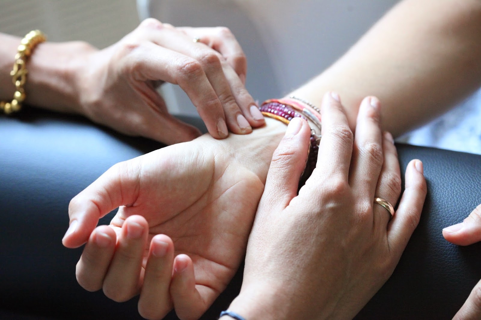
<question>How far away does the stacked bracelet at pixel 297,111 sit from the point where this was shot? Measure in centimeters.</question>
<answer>About 44.8 centimeters</answer>
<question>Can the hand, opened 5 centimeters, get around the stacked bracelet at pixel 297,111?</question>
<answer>Yes</answer>
